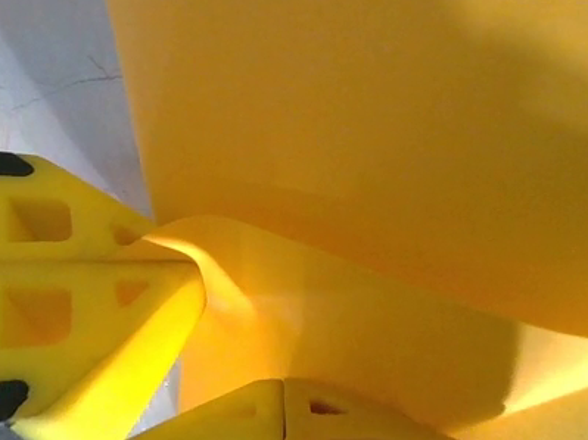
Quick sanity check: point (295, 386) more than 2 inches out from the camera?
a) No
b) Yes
b) Yes
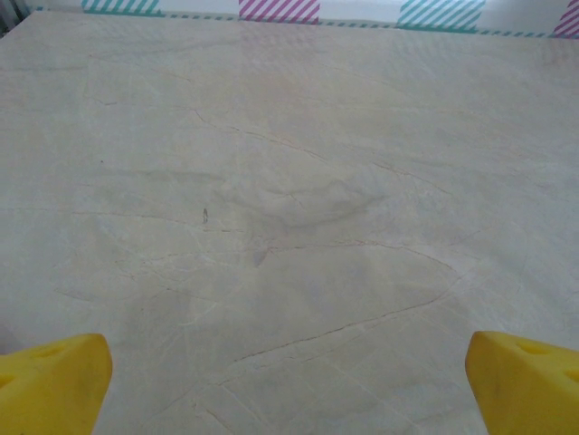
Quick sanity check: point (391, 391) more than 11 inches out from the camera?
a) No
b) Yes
a) No
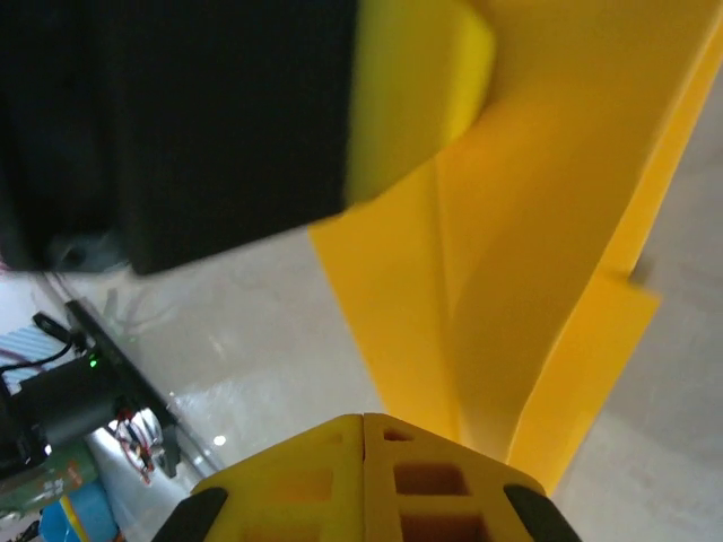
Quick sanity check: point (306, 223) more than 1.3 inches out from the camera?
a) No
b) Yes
b) Yes
